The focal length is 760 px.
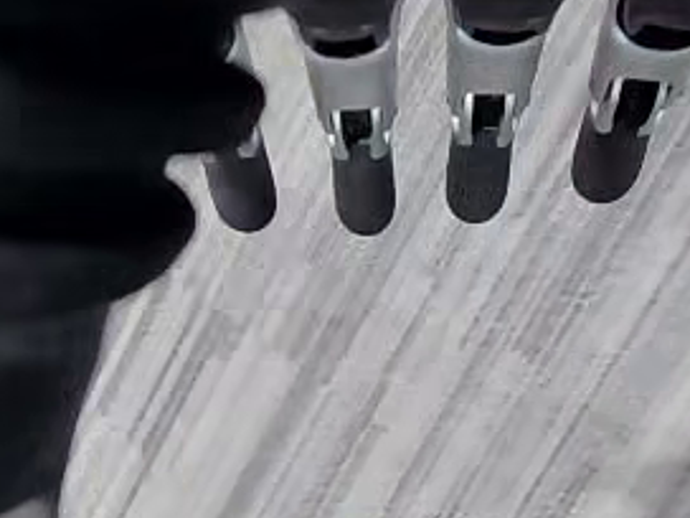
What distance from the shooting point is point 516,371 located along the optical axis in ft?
2.072

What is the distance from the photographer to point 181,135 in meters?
0.062

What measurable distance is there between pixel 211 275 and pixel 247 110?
0.723 metres

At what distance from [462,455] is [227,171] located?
0.524 m

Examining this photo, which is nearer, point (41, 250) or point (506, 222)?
point (41, 250)

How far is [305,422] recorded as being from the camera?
0.702 meters

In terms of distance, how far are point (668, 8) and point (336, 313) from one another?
24.12 inches

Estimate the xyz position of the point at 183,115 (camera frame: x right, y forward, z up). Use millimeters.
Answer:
(-13, 62, 11)

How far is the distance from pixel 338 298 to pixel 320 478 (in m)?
0.167

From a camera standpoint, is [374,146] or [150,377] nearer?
[374,146]

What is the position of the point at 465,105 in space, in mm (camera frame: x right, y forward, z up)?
(23, 154, 29)

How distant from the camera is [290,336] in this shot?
72.8 cm

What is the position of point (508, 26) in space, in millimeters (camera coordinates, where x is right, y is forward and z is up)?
(24, 118, 34)

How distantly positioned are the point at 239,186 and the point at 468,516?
0.525 meters

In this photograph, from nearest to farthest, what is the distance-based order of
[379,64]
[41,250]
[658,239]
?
1. [41,250]
2. [379,64]
3. [658,239]

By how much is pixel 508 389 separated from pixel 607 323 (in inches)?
3.70

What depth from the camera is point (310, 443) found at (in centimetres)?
69.5

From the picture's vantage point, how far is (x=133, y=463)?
771mm

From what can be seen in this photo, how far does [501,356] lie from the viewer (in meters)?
0.639

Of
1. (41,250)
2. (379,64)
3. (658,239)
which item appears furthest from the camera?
(658,239)

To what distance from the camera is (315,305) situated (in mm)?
722

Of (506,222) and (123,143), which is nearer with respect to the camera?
(123,143)

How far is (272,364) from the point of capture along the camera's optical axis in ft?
2.392
